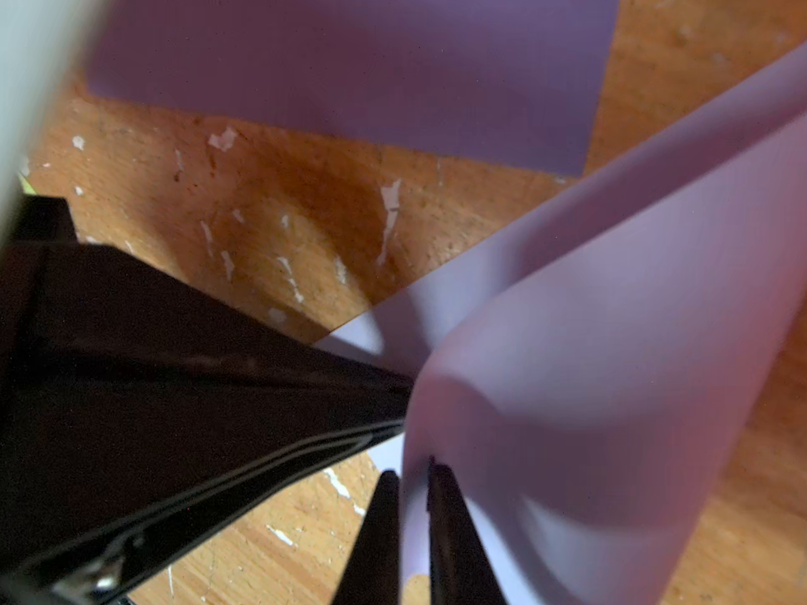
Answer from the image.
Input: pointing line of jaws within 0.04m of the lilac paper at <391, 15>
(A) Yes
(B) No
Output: B
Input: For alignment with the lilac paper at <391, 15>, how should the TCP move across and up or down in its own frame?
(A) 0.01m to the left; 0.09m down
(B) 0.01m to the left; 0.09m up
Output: B
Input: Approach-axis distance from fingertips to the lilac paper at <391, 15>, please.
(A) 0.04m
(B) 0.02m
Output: A
